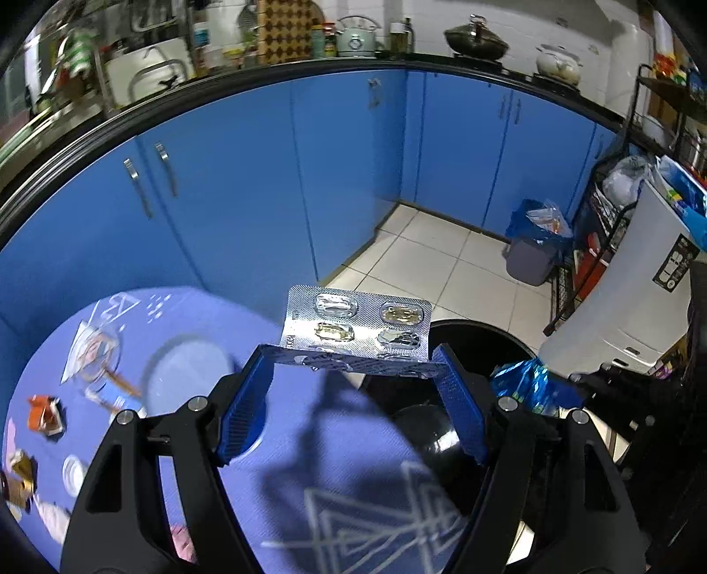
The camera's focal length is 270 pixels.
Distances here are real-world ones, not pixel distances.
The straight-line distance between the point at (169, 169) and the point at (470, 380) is 50.9 centimetres.
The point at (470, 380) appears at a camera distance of 8.3 centimetres.
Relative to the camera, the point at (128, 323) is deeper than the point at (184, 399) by 9.3 centimetres.
